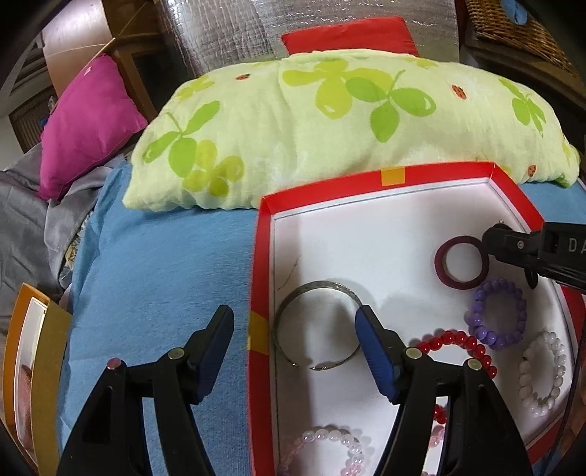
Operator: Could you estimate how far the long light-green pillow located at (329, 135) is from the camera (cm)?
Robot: About 18.6 cm.
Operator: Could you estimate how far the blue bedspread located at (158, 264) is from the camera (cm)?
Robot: About 23.2 cm.
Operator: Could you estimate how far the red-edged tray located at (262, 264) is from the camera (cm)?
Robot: About 16.8 cm.
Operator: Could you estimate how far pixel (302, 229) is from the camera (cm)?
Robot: About 20.1 cm.
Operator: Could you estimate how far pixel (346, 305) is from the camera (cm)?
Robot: About 15.0 cm.
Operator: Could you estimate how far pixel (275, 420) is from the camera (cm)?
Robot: About 11.1 cm.
